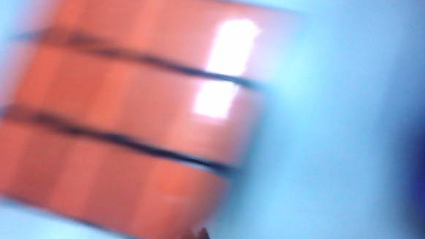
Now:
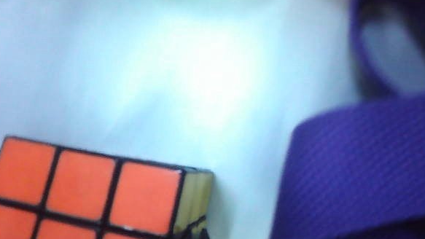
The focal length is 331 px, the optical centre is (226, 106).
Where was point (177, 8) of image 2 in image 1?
out of view
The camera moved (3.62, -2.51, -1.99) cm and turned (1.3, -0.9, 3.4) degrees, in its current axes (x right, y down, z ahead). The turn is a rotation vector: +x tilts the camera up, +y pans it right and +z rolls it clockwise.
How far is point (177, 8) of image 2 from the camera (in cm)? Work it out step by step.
In image 1: out of view, so can't triangulate
Estimated depth ≈ 16.9 cm
